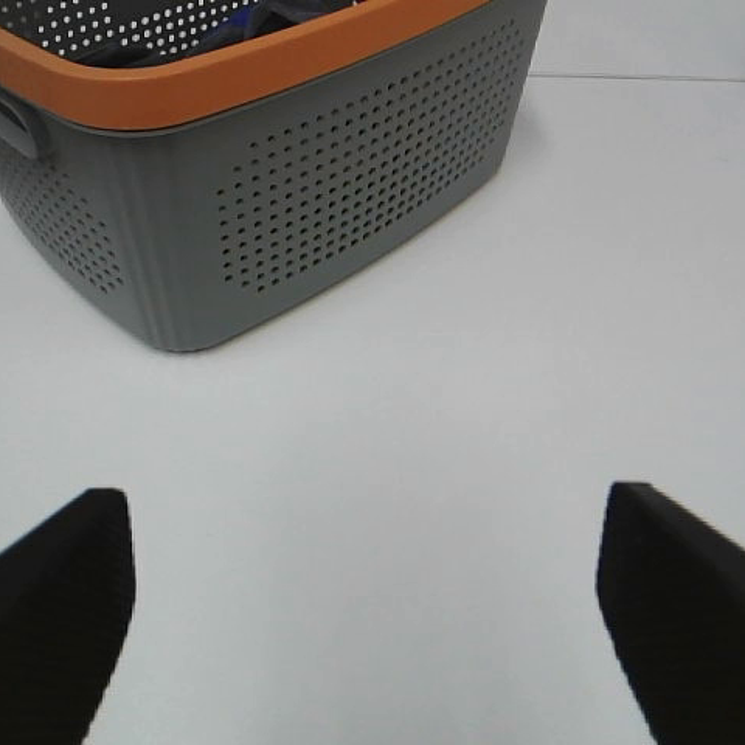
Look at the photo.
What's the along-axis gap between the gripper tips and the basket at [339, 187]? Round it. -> 34 centimetres more.
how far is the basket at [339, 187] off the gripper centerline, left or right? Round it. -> 1 centimetre to the left, roughly.
